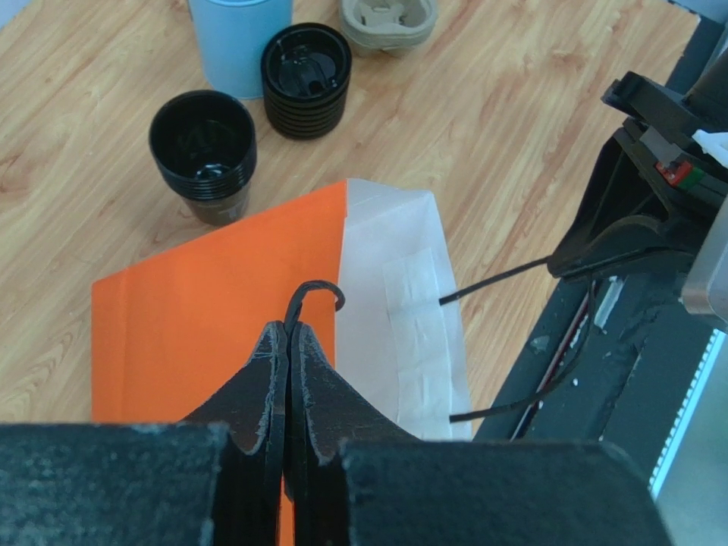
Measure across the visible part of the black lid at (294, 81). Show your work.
Actual span ~ 8.5 cm
Edge pixels: (262, 81), (349, 81)
Span in the image = 349 - 262 = 87 px
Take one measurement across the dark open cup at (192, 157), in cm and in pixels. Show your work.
Actual span ~ 8.9 cm
Edge pixels: (153, 157), (256, 157)
Span in the image = 256 - 153 = 103 px
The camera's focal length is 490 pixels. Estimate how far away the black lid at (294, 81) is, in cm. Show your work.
Distance from the camera = focal length * actual span / span in the image = 490 * 8.5 / 87 = 47.9 cm
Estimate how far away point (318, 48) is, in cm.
49.7
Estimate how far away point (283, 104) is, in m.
0.486
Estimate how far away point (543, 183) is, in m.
0.551
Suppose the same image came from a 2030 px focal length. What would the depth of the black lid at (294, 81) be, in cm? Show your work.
Distance from the camera = focal length * actual span / span in the image = 2030 * 8.5 / 87 = 198.3 cm
